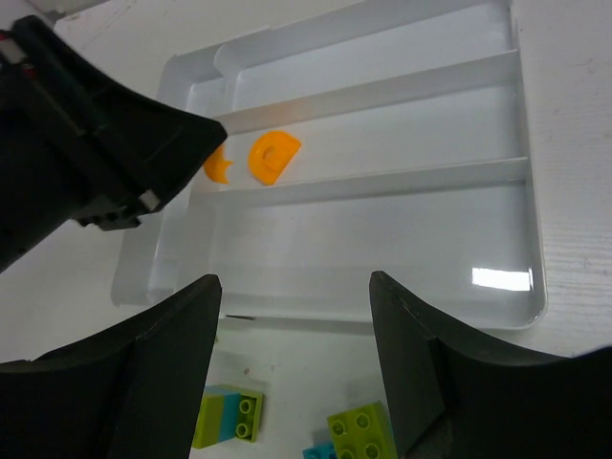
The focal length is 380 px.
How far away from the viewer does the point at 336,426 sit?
228mm

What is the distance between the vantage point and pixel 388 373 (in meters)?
0.115

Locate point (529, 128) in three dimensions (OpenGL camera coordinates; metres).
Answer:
(0.136, 0.063, -0.229)

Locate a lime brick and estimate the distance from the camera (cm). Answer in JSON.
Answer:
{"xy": [362, 433], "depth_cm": 21.7}

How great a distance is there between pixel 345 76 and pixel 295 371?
25.7cm

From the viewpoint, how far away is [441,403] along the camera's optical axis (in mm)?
70

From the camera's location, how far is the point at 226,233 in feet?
1.142

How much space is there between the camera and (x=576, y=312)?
0.221 meters

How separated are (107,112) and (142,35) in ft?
1.339

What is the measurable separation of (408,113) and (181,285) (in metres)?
0.233

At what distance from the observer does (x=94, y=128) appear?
175mm

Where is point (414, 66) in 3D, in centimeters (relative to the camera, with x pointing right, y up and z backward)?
(8.9, 13.8, -31.3)

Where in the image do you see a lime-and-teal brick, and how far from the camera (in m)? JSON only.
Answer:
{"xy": [230, 416], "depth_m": 0.270}

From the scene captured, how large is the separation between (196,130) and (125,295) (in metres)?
0.196

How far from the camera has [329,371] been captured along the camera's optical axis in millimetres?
276

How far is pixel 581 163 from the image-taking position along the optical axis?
0.791 feet

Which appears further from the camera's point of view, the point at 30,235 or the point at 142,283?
the point at 142,283

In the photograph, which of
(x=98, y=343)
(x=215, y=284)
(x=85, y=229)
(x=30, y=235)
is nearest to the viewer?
(x=98, y=343)

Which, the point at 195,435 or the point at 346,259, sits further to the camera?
the point at 346,259
